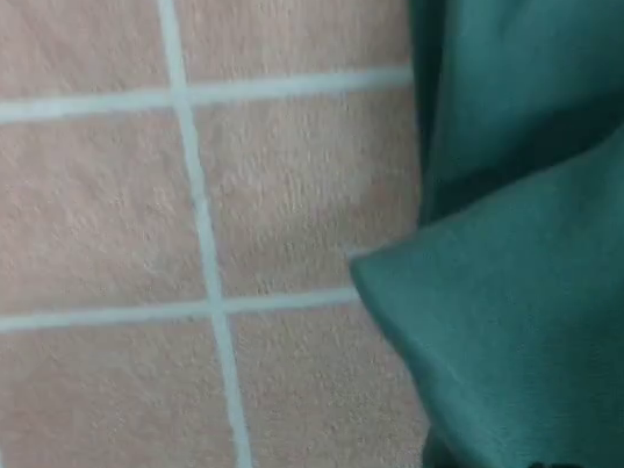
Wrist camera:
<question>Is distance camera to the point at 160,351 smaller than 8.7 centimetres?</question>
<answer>No</answer>
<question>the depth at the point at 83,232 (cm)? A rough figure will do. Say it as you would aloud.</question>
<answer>Twenty-one centimetres</answer>
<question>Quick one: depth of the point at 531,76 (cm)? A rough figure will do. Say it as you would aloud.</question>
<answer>Eighteen centimetres</answer>
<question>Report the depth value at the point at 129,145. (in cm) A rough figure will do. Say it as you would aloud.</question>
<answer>Twenty centimetres</answer>
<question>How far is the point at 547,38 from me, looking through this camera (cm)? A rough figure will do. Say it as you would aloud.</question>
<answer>Eighteen centimetres</answer>
